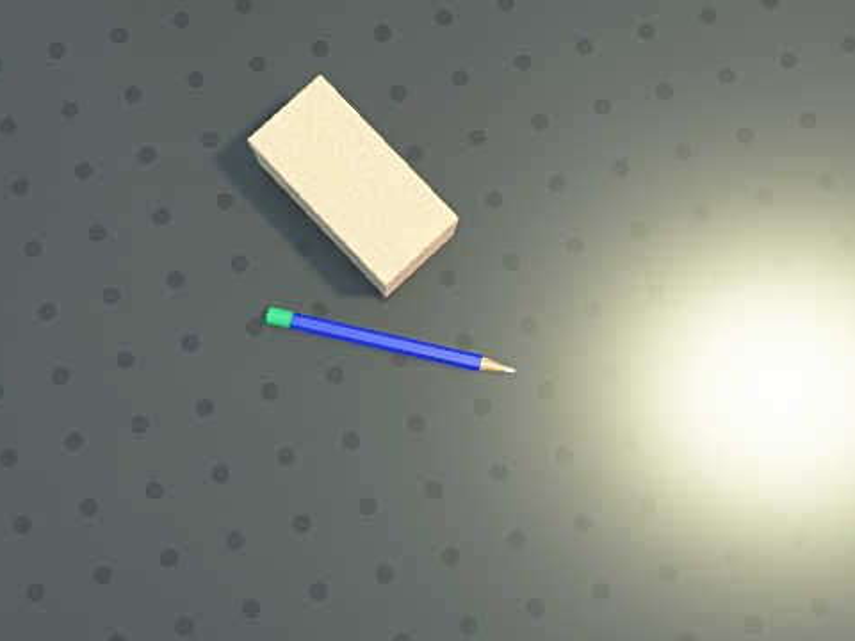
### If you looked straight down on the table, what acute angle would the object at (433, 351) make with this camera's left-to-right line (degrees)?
13 deg

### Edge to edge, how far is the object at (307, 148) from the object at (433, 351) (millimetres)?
18 mm

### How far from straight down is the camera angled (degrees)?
7 deg

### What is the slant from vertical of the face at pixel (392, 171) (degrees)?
90 deg

